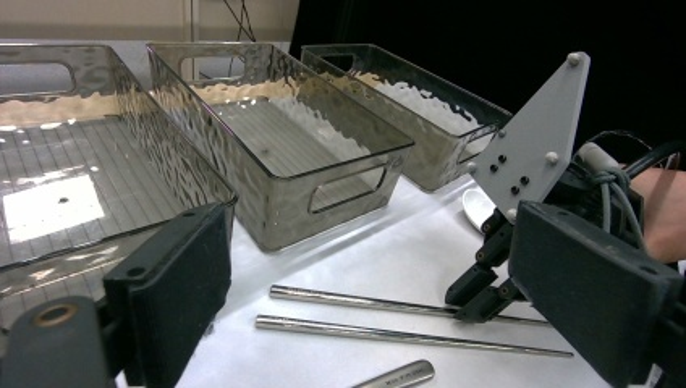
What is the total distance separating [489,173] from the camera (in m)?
0.20

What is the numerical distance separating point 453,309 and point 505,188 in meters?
0.13

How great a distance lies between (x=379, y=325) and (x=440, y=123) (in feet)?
1.18

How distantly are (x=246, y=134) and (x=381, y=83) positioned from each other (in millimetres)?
276

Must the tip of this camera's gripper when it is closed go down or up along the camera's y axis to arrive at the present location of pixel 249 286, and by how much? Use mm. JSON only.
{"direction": "down", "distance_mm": 59}

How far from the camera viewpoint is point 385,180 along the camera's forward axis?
0.33m

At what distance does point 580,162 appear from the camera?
0.19m

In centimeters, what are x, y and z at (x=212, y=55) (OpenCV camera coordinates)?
(-15.5, -16.6, 41.7)

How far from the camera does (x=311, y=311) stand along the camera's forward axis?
250 millimetres

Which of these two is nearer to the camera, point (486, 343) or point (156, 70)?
point (486, 343)

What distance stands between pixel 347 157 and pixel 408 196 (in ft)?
0.27

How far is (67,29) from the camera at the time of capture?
119.8 centimetres

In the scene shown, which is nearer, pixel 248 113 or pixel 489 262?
pixel 489 262

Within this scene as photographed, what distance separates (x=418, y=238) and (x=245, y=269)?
0.16 metres

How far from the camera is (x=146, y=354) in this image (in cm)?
6.3

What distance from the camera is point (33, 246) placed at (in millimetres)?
235

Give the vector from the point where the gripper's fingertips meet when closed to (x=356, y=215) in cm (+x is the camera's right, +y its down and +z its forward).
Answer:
(0.4, 1.3, 22.3)

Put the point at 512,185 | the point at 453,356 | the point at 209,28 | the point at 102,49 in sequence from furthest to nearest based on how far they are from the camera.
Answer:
the point at 209,28 > the point at 102,49 > the point at 453,356 > the point at 512,185

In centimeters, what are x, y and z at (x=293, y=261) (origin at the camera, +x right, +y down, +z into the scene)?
(-3.9, 5.3, 28.1)

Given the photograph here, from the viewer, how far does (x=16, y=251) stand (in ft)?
0.76

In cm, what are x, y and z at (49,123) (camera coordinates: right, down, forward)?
(-28.9, -7.0, 34.2)

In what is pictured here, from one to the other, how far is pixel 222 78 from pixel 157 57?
0.10m

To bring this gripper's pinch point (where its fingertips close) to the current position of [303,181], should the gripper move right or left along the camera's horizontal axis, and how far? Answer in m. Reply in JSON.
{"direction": "left", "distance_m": 0.037}

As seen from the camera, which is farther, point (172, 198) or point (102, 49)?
point (102, 49)

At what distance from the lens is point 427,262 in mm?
315

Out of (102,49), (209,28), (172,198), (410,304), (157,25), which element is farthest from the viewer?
(209,28)

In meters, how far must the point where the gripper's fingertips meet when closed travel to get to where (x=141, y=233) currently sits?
0.13
